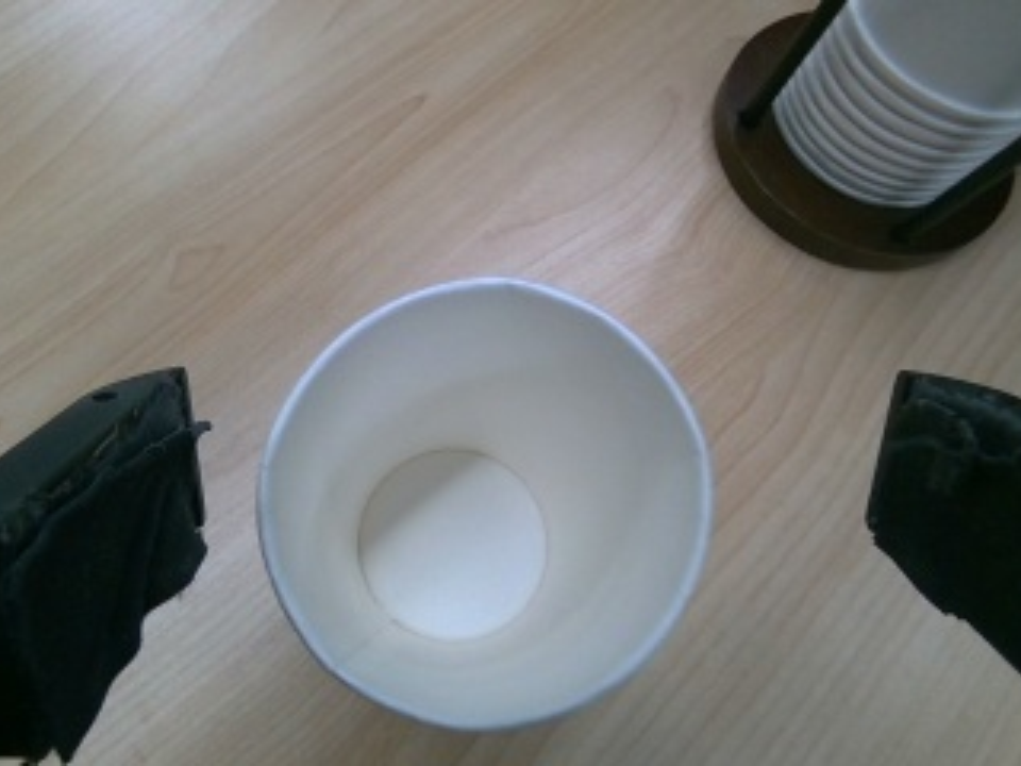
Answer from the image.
Does a 17 cm opening suffice to grasp the white paper cup located at (483,502) across its width?
Yes

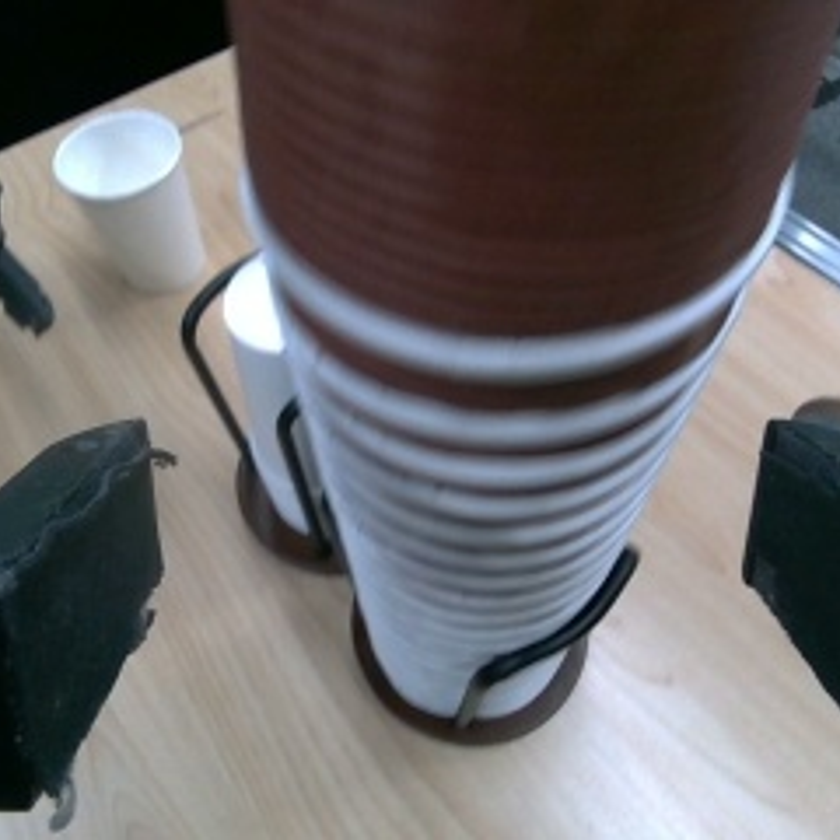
Does a 12 cm opening suffice to grasp the white cup located at (117,162) across its width?
Yes

